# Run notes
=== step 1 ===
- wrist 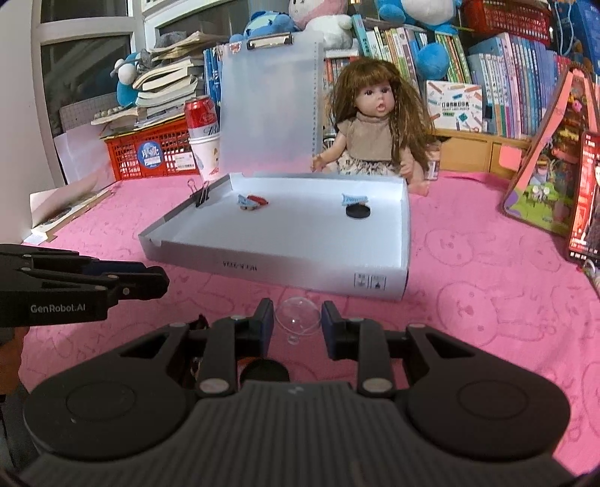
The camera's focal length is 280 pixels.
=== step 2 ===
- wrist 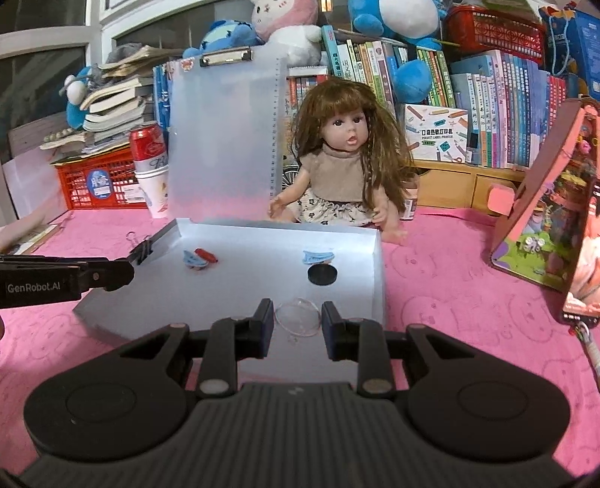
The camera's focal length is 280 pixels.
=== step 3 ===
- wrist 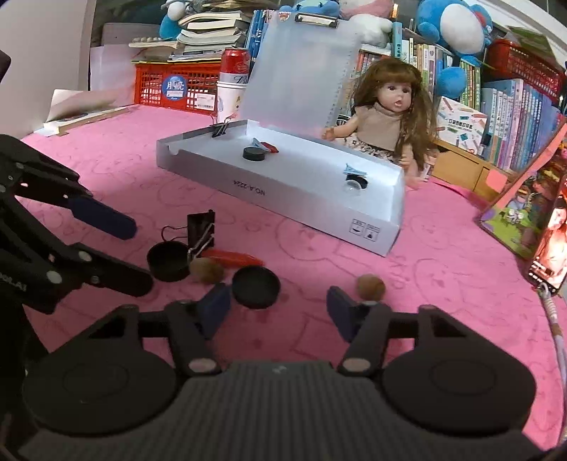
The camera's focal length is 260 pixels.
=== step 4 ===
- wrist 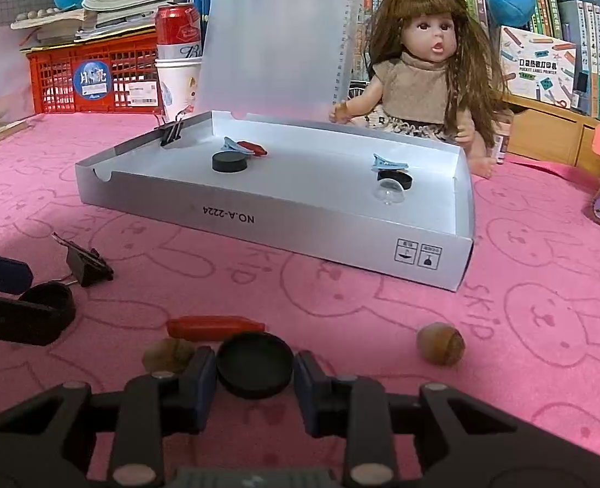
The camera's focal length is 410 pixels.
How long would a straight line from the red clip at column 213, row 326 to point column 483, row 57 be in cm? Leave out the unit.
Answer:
45.1
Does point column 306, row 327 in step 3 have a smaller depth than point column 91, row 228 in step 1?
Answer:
yep
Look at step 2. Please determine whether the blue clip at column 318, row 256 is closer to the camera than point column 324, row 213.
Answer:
yep
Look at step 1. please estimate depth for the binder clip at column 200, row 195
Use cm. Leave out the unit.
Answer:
40.8
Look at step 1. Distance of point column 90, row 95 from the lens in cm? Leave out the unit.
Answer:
61.1
